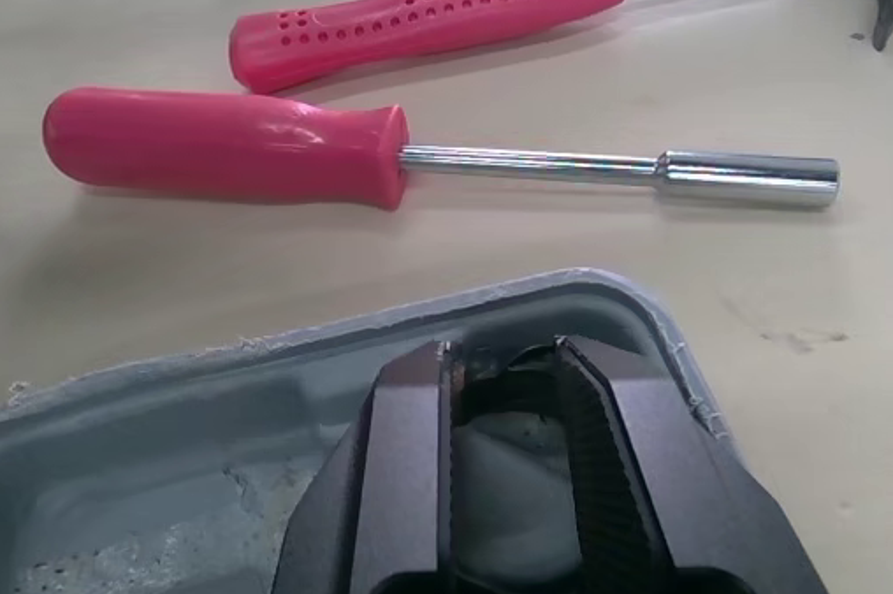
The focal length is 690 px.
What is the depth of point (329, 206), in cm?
16.9
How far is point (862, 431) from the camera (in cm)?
11.6
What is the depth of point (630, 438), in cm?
7.0
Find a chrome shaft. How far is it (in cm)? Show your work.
Position in the image: (788, 181)
Edge pixels: (399, 157), (840, 184)
Size in pixels = sqrt((840 - 399)^2 + (184 - 157)^2) = 442 px
Actual size: about 9.5 cm
Depth = focal length * actual size / size in pixels = 690 * 9.5 / 442 = 14.8 cm
